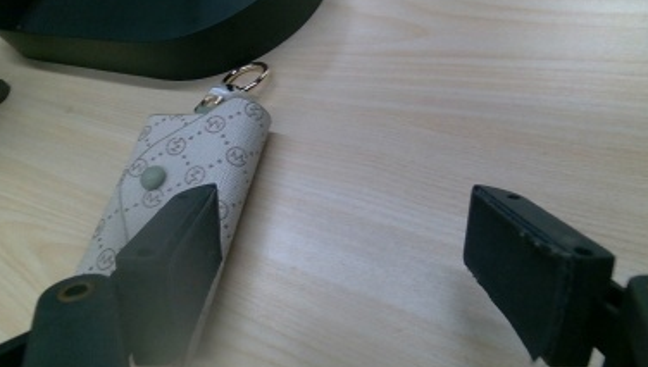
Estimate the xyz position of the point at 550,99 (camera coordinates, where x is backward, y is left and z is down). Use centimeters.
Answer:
(-15.4, -9.1, -3.4)

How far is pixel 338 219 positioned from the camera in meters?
0.152

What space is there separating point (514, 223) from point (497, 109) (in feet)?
0.308

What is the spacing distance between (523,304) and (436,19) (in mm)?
157

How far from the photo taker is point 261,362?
13.2 cm

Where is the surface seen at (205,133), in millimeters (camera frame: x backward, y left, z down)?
(-156, 50, -21)

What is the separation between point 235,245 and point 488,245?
0.338 ft

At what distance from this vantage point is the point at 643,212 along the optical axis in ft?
0.413

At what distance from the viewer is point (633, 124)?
0.141 metres

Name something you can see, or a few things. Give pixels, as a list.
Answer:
- gold ring (230, 81)

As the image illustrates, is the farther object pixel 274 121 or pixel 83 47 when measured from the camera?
pixel 83 47

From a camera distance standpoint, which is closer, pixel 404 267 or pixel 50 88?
pixel 404 267

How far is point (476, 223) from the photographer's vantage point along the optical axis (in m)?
0.094

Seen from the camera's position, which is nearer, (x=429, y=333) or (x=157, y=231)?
(x=157, y=231)

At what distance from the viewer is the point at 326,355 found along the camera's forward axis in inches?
5.04

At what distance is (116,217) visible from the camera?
0.486 ft

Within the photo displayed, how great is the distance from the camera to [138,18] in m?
0.266
